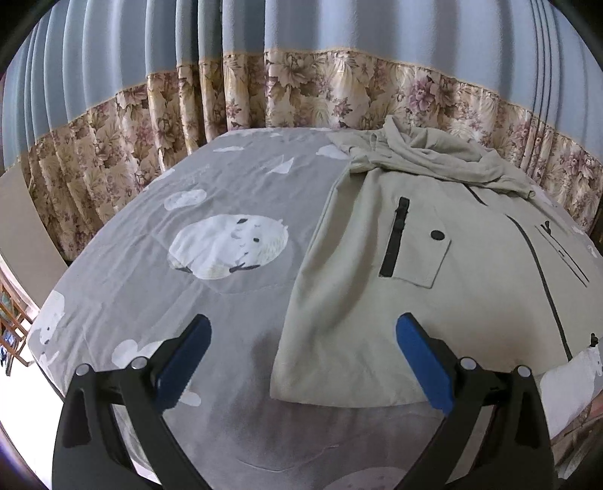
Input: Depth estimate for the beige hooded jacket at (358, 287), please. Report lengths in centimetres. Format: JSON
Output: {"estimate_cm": 15.6}
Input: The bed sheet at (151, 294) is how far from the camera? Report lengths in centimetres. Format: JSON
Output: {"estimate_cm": 15.9}
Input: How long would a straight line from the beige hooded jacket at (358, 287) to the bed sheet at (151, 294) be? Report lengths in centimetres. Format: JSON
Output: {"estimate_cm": 16.4}
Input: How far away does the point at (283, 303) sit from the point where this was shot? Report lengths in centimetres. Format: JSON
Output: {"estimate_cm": 15.8}
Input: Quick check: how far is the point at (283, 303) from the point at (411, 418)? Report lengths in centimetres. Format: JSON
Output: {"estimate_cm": 11.3}
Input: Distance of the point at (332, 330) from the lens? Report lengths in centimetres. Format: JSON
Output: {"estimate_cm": 13.2}
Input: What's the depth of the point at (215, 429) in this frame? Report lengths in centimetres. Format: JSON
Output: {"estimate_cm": 9.0}
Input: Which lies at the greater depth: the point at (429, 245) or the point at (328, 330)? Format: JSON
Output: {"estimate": "point at (429, 245)"}
